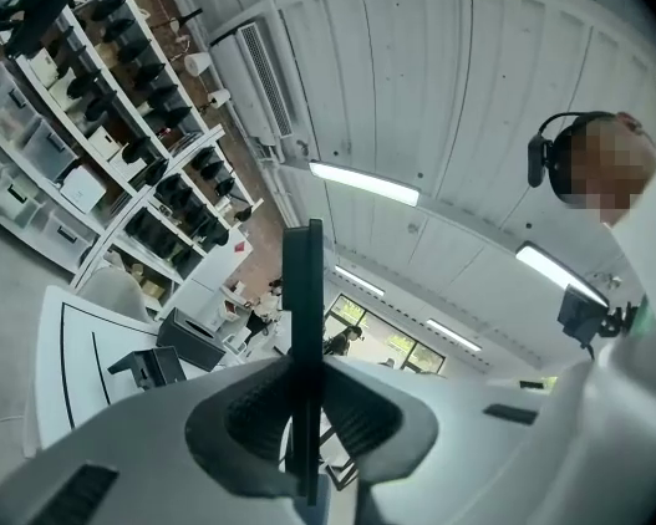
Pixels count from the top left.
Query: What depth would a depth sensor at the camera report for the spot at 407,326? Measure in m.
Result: 5.1 meters
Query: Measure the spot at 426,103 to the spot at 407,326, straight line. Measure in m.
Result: 5.2 meters
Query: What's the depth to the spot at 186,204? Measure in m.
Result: 1.5 meters
